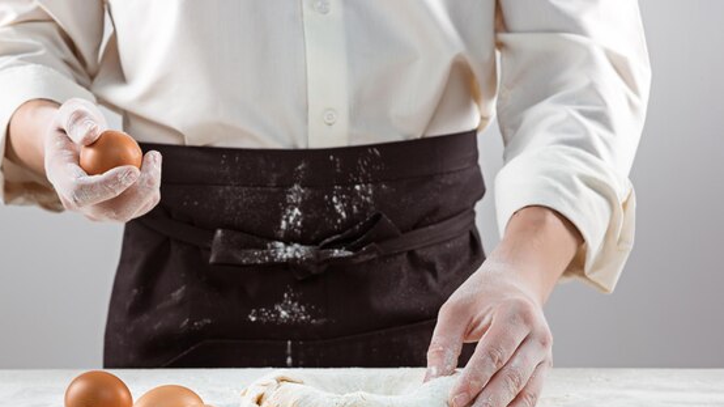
* **estimated width of the cuff of sleeve at (576, 204):** 0.11 meters
* **est. distance the dough at (353, 405) to the cuff of sleeve at (576, 204):** 0.27 meters
* **the cuff of sleeve at (576, 204) depth (from camera):** 1.34 meters
* **distance from camera to the apron waist tie:** 1.47 meters
* **the dough at (353, 405) depth estimate:** 1.18 meters
